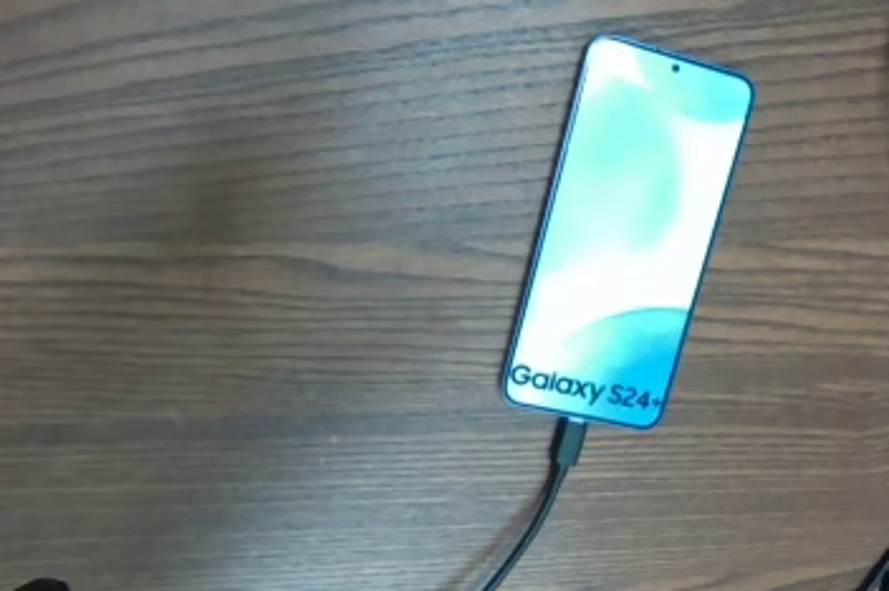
> The phone at (660, 119) width?
73mm
> length the phone at (660, 119) please
158mm
